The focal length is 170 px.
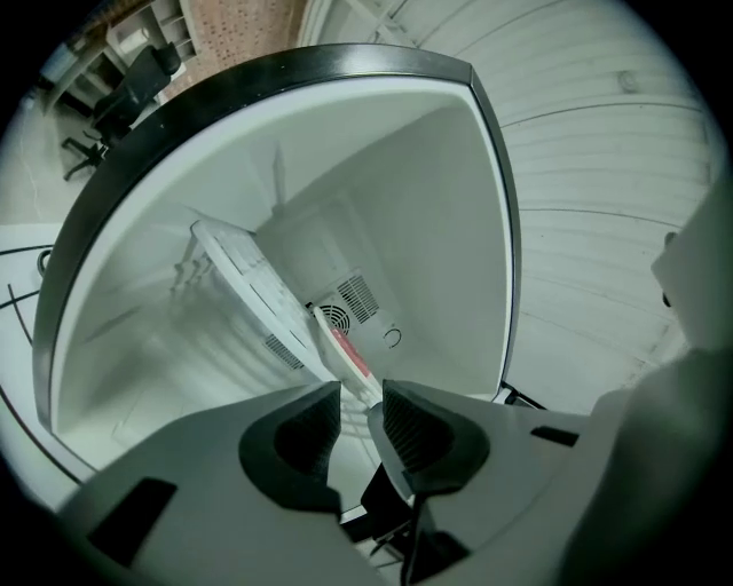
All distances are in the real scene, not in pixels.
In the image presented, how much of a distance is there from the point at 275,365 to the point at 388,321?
22.6 cm

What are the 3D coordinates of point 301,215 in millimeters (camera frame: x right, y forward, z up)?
(-88, 220, 110)

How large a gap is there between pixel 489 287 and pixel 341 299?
21.4cm

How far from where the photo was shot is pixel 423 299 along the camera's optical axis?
0.221 metres

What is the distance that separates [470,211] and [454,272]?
2.45 inches

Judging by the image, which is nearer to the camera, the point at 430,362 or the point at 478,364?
the point at 478,364

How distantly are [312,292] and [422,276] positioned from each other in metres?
0.163

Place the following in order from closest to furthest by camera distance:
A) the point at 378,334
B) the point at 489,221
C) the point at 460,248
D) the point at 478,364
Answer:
1. the point at 489,221
2. the point at 460,248
3. the point at 478,364
4. the point at 378,334

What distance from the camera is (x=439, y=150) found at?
90 mm

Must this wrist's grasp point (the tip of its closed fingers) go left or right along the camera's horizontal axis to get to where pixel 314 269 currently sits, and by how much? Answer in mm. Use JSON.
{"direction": "left", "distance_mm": 85}

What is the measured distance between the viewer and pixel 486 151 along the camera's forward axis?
7.2cm

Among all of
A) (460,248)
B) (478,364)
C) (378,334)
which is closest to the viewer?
(460,248)

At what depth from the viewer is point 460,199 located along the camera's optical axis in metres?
0.104

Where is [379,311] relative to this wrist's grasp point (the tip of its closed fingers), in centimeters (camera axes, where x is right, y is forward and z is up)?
(1.9, 21.5, 2.1)

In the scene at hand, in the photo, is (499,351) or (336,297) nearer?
(499,351)

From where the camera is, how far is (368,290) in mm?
302

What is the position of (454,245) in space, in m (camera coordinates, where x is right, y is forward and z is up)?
(0.075, 0.134, 0.042)

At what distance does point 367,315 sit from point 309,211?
0.200 m

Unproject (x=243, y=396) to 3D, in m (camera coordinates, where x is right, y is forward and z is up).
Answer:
(-0.228, 0.255, -0.191)

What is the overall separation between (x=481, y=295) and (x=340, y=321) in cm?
22.0

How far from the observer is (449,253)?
0.143 m

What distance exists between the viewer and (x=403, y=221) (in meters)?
0.166

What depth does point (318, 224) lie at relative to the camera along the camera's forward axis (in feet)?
0.772

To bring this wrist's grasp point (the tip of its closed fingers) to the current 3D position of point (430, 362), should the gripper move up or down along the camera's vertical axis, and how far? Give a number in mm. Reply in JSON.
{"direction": "down", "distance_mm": 73}

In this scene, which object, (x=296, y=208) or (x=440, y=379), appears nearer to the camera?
(x=296, y=208)

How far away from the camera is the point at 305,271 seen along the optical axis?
0.248 m

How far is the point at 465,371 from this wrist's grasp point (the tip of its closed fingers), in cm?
18.7
